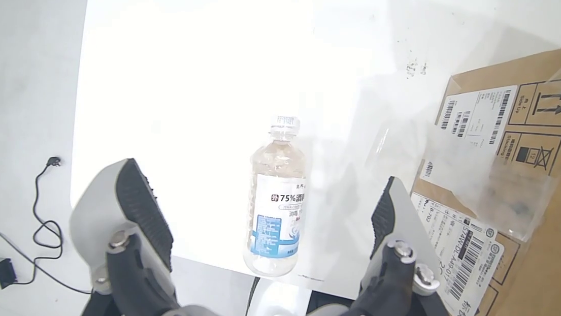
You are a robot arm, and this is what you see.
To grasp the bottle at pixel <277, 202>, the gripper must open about 6.1 centimeters.
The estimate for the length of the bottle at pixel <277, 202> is 18.4 centimeters.
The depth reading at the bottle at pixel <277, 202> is 25.5 centimeters.
